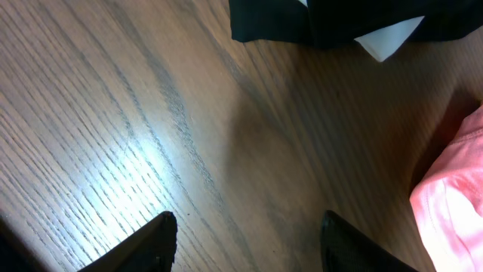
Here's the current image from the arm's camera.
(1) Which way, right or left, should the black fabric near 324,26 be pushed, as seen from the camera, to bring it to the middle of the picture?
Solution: left
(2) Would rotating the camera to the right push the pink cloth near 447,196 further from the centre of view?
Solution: no
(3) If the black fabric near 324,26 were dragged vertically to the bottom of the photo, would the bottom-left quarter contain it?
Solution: no
